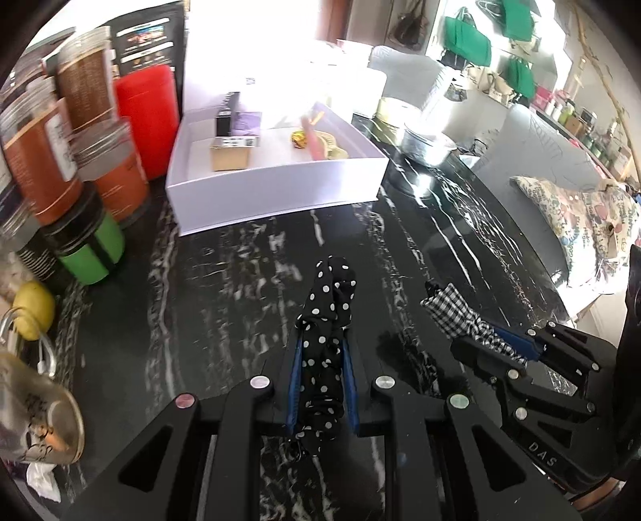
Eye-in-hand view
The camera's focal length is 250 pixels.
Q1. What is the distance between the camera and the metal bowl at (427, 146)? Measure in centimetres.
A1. 31.9 cm

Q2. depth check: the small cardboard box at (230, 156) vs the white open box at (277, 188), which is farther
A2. The small cardboard box

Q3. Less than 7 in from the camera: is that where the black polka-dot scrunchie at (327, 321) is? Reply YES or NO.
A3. YES

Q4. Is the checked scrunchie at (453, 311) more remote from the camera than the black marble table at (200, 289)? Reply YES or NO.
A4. NO

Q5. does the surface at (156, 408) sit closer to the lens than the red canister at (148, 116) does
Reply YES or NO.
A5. YES

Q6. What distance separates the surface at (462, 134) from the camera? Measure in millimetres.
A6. 1789 mm

